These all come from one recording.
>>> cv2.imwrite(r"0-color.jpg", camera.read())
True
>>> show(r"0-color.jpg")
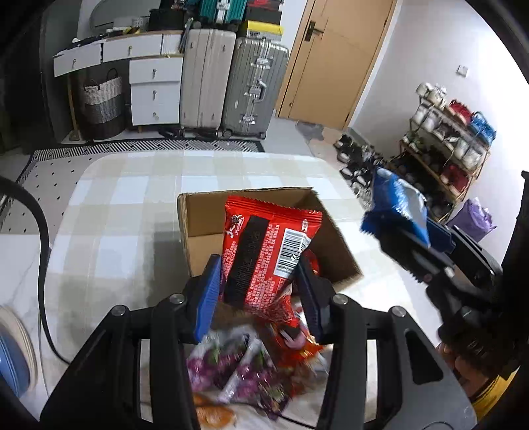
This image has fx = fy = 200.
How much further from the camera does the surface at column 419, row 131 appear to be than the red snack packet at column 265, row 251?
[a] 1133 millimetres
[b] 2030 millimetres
[a]
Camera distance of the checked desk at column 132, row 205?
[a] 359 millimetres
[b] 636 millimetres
[a]
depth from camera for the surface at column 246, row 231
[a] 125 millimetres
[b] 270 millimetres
[a]
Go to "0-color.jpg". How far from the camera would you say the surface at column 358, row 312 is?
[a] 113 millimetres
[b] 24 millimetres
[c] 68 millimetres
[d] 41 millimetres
[c]
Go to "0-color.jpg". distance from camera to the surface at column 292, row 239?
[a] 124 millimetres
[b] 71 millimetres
[a]
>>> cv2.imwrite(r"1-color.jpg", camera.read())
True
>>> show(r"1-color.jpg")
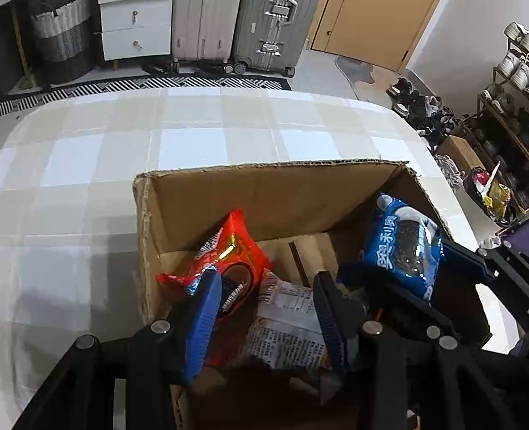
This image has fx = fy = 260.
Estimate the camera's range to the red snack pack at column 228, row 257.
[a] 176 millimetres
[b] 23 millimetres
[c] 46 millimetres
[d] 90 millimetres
[a]
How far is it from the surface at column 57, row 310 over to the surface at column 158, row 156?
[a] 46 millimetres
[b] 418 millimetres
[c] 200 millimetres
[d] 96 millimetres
[c]
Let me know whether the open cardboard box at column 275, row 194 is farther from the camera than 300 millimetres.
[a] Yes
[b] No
[b]
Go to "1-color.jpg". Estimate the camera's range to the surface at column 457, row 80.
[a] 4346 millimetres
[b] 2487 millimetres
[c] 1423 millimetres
[c]
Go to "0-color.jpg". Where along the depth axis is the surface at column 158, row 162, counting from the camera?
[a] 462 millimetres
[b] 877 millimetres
[a]
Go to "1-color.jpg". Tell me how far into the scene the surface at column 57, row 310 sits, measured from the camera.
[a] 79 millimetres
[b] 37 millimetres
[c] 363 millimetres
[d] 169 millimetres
[d]
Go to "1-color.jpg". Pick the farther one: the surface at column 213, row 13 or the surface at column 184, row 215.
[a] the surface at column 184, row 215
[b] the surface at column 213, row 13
[b]
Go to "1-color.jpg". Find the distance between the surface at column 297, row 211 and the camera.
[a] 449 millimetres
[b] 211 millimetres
[b]
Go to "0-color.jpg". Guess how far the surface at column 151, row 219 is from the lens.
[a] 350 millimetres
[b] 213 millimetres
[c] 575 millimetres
[a]
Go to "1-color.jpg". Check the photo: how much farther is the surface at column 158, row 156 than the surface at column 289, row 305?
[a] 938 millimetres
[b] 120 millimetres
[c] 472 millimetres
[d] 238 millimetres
[b]
